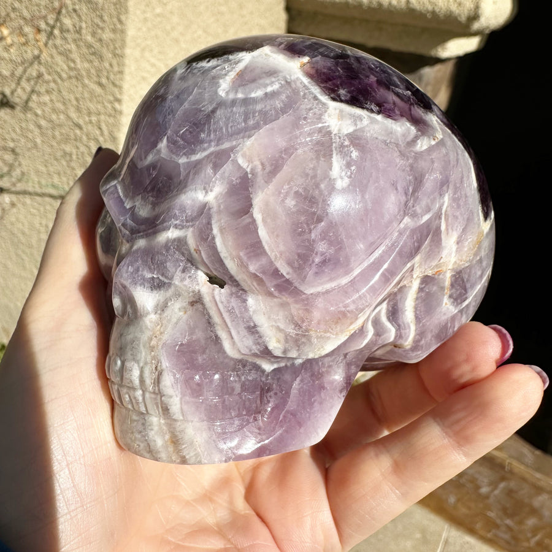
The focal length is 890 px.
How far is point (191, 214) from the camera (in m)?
0.21
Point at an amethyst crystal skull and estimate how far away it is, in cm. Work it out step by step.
Pixel: (281, 243)
Endpoints: (140, 455), (395, 72)
Apparent size = √((395 − 140)² + (455 − 72)²) = 460 px
True size ≈ 11.0 cm
Distance = focal length × true size ÷ apparent size = 890 × 11.0 ÷ 460 = 21.3 cm
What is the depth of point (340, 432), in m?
0.27
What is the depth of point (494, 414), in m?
0.23
